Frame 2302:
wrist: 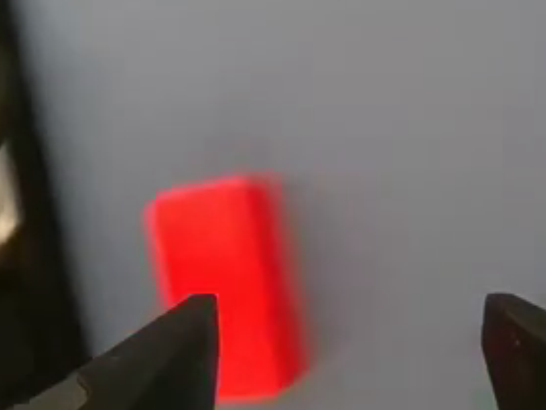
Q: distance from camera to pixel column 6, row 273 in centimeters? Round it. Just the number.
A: 22
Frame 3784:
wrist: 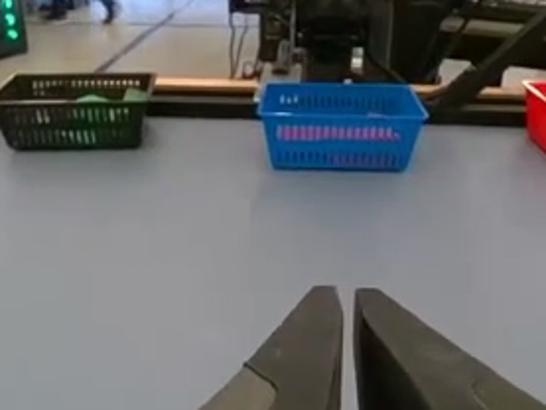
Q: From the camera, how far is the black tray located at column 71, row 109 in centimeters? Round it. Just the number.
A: 62
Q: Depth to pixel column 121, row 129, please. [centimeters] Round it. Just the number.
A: 63
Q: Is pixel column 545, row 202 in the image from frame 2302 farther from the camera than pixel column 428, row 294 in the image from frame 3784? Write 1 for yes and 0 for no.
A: 0
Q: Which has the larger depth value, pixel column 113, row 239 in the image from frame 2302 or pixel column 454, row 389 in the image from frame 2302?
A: pixel column 113, row 239 in the image from frame 2302
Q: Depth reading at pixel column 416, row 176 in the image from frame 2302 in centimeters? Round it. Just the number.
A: 17
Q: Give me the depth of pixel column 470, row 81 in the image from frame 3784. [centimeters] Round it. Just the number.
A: 71
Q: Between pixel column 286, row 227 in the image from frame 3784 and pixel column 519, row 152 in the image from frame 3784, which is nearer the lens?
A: pixel column 286, row 227 in the image from frame 3784
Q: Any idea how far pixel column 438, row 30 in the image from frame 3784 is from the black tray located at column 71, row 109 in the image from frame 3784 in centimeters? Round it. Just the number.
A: 61
